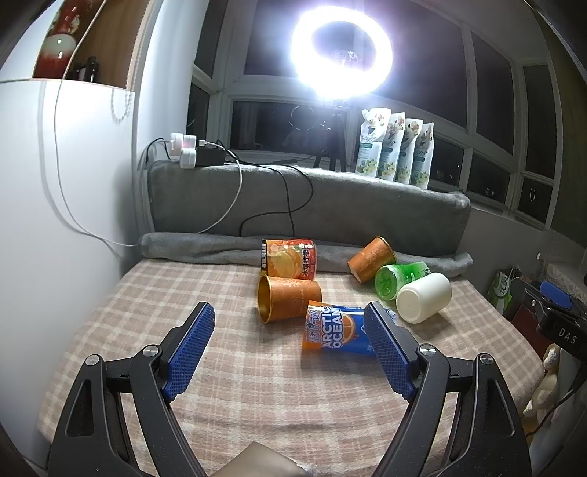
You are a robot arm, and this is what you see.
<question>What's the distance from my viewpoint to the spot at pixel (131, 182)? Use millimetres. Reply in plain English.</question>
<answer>I'd estimate 437 mm.</answer>
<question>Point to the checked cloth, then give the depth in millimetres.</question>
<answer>(228, 396), 203 mm</answer>
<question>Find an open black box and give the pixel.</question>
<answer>The camera can't see the open black box from here.</answer>
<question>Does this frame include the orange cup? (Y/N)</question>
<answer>Y</answer>
